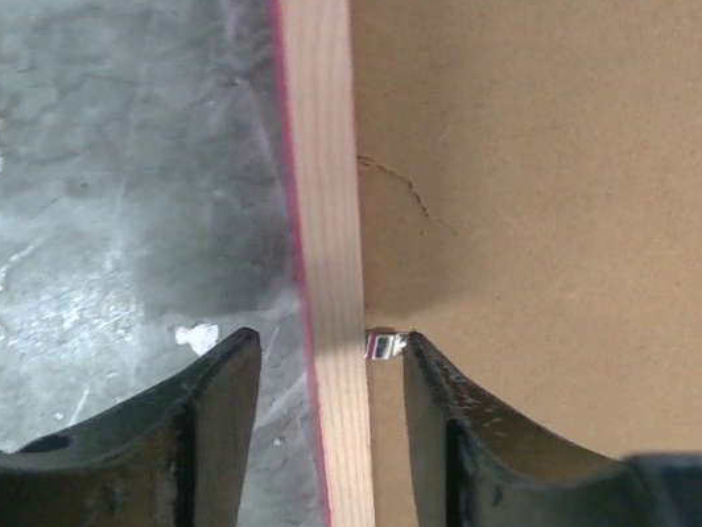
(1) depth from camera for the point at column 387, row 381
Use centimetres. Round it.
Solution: Approximately 18cm
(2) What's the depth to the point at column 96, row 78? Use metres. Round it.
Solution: Approximately 0.13m
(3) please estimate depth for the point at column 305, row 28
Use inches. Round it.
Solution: Approximately 5in
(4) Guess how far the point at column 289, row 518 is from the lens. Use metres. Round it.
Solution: Approximately 0.20m
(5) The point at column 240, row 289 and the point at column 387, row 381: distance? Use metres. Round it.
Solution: Approximately 0.05m
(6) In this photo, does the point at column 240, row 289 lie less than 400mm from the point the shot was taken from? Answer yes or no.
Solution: Yes
